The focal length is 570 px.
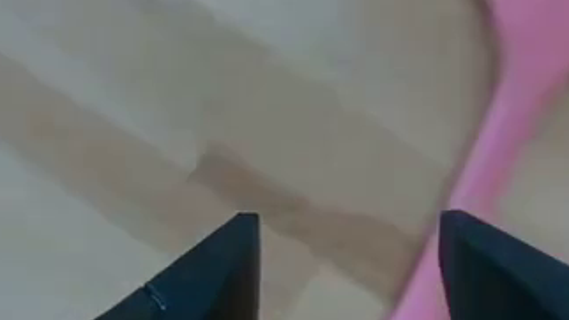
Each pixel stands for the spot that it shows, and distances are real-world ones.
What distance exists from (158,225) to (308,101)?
60 millimetres

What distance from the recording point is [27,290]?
0.628 ft

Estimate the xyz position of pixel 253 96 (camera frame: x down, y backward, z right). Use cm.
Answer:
(-1.7, -15.6, -0.8)

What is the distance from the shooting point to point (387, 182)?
0.158 meters

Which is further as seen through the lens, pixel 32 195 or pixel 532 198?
pixel 32 195

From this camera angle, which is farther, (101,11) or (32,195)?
(32,195)

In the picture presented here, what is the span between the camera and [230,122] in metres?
0.160

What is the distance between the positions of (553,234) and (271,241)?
7.9 centimetres

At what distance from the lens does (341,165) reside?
0.519 ft

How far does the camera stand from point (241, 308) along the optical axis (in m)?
0.085

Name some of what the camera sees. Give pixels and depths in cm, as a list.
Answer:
- pink spatula (541, 39): 13.8 cm

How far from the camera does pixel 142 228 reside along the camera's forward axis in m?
0.176

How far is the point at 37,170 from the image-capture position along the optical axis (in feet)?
0.576

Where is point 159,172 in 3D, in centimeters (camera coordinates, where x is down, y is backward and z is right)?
(0.3, -16.8, -3.6)

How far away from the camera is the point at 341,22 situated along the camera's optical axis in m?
0.146

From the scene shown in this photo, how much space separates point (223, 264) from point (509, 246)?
43 millimetres

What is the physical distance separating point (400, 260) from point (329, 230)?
0.022 m

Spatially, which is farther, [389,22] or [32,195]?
[32,195]
